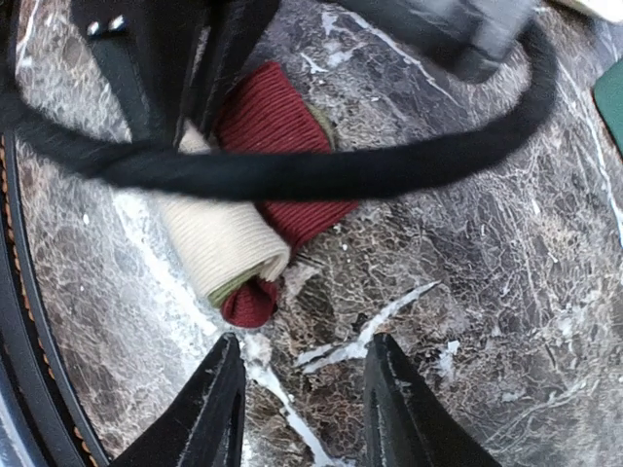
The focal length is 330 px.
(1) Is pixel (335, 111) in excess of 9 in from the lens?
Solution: No.
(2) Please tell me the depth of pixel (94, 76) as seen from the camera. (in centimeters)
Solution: 15.6 cm.
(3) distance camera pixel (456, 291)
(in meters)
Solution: 0.141 m.
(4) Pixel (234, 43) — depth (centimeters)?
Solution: 9.6 cm.
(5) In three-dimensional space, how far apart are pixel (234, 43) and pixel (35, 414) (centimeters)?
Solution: 20.2 cm.
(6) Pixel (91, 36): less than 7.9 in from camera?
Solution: Yes.
